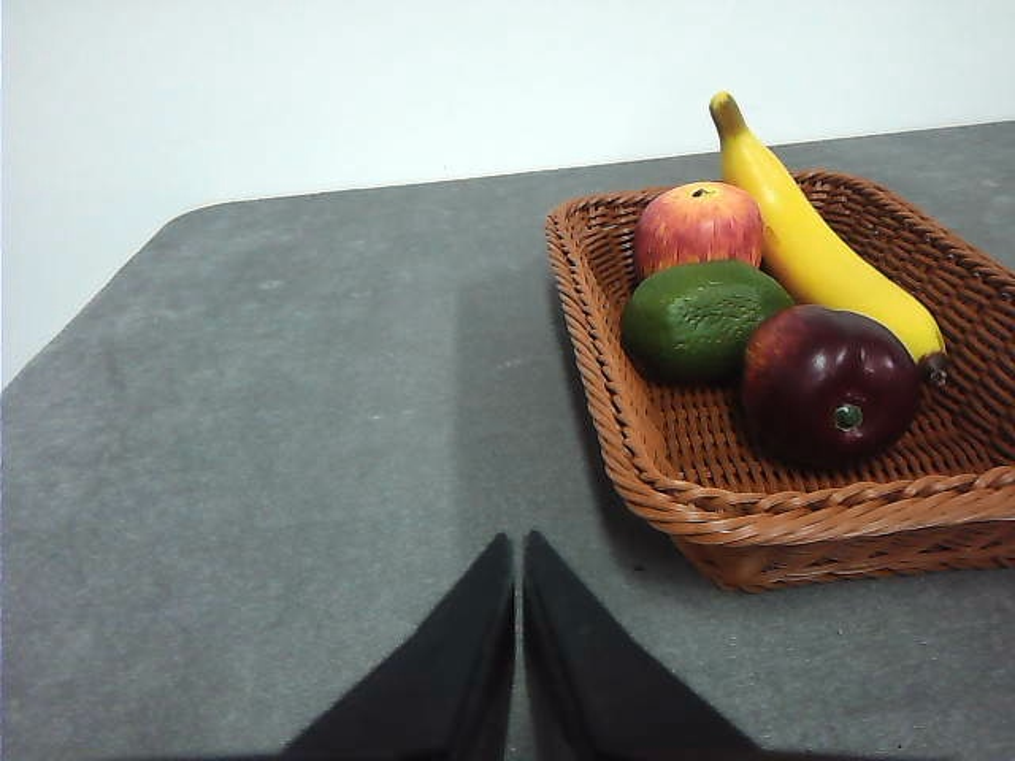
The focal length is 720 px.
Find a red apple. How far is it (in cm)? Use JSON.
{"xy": [698, 227], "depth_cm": 36.6}
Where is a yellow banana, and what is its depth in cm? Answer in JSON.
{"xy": [809, 238], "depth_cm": 37.1}
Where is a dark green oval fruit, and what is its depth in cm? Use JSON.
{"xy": [701, 317], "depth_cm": 32.1}
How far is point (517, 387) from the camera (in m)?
0.38
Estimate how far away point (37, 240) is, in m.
0.69
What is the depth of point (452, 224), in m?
0.60
